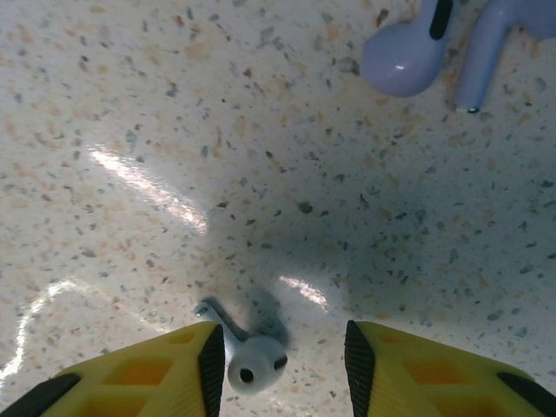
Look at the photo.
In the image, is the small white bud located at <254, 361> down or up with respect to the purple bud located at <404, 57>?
Down
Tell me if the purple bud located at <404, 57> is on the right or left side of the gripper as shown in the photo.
Right
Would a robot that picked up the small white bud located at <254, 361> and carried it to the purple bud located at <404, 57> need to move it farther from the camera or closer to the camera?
Closer
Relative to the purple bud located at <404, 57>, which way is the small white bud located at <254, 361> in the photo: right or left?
Left
